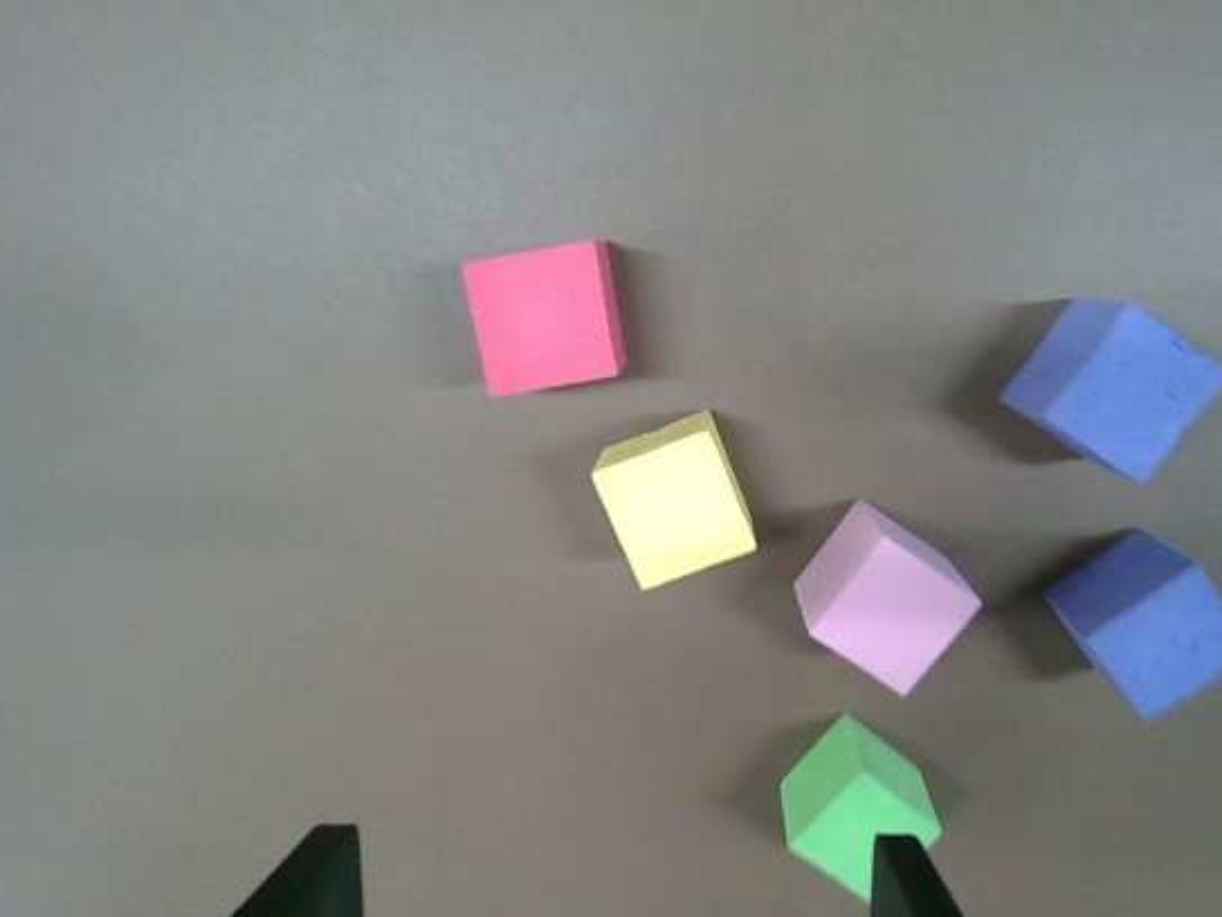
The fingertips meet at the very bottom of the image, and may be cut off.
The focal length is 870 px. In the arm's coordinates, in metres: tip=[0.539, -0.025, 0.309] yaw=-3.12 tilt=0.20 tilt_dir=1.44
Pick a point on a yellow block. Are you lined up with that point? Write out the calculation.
Yellow block: pixel (668, 488)
Where the gripper would land: (666, 527)
Offset right in the picture ≈ 0.001 m
Offset up in the picture ≈ 0.018 m
Picture right, in the arm's axes = (cos(yaw), sin(yaw)) = (cos(-3.12), sin(-3.12)) = (-1.000, -0.022)
Picture up, in the arm's axes = (-sin(yaw), cos(yaw)) = (0.022, -1.000)
Move = offset right × picture right + offset up × picture up = 0.001 × (-1.000, -0.022) + 0.018 × (0.022, -1.000) = (-0.001, -0.018) m
New position = tip + move = (0.539, -0.025) + (-0.001, -0.018) = (0.538, -0.043) m
Distance to move = √((-0.001)² + (-0.018)²) = 0.018 m
Lined up (within 0.02 m)? 0.018 < 0.02, so yes
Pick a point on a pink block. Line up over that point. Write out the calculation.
Pink block: pixel (542, 304)
Where the gripper would land: (666, 527)
Offset right in the picture ≈ -0.053 m
Offset up in the picture ≈ 0.103 m
Picture right, in the arm's axes = (cos(yaw), sin(yaw)) = (cos(-3.12), sin(-3.12)) = (-1.000, -0.022)
Picture up, in the arm's axes = (-sin(yaw), cos(yaw)) = (0.022, -1.000)
Move = offset right × picture right + offset up × picture up = -0.053 × (-1.000, -0.022) + 0.103 × (0.022, -1.000) = (0.055, -0.102) m
New position = tip + move = (0.539, -0.025) + (0.055, -0.102) = (0.594, -0.127) m
Distance to move = √(0.055² + (-0.102)²) = 0.116 m
Lined up already (within 0.02 m)? 0.116 ≥ 0.02, so no
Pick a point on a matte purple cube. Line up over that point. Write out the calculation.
Matte purple cube: pixel (1110, 380)
Where the gripper would land: (666, 527)
Offset right in the picture ≈ 0.199 m
Offset up in the picture ≈ 0.066 m
Picture right, in the arm's axes = (cos(yaw), sin(yaw)) = (cos(-3.12), sin(-3.12)) = (-1.000, -0.022)
Picture up, in the arm's axes = (-sin(yaw), cos(yaw)) = (0.022, -1.000)
Move = offset right × picture right + offset up × picture up = 0.199 × (-1.000, -0.022) + 0.066 × (0.022, -1.000) = (-0.198, -0.070) m
New position = tip + move = (0.539, -0.025) + (-0.198, -0.070) = (0.341, -0.095) m
Distance to move = √((-0.198)² + (-0.070)²) = 0.210 m
Lined up already (within 0.02 m)? 0.210 ≥ 0.02, so no
